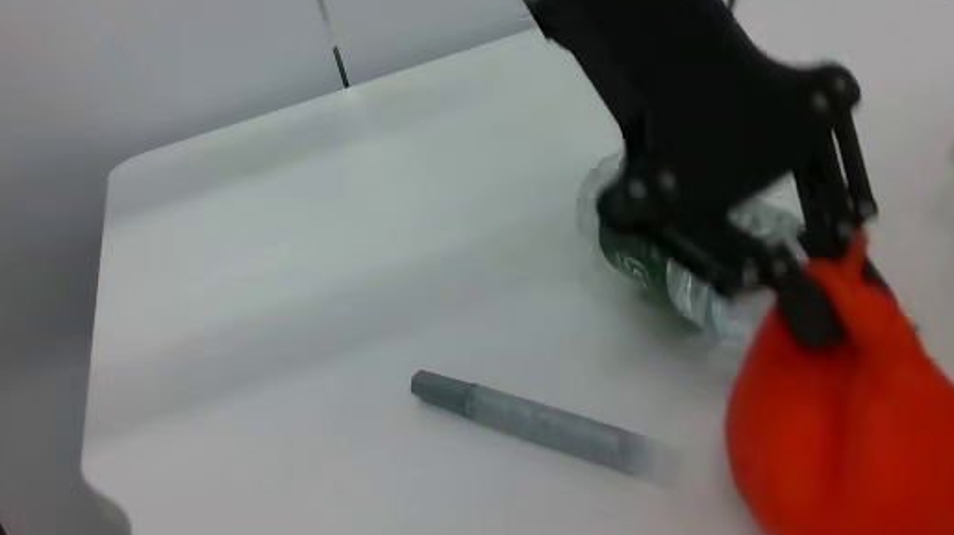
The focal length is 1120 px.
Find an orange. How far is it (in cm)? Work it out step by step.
Position in the image: (866, 443)
Edges: (744, 498), (938, 369)
Apparent size = √((938 - 744)² + (498 - 369)²) = 233 px
Real size ≈ 7.4 cm
Depth = focal length × real size / apparent size = 1120 × 7.4 / 233 = 35.6 cm
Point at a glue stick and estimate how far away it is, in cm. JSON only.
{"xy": [534, 421], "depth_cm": 45.9}
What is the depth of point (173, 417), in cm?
54.0
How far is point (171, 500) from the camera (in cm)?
48.4
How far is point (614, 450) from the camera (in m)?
0.43
